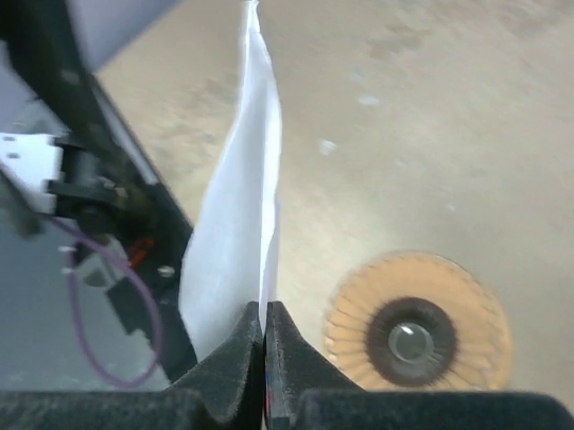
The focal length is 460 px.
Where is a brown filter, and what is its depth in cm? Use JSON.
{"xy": [415, 326], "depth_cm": 31.0}
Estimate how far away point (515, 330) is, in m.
0.41
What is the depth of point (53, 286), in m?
0.58
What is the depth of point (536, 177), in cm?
44.2
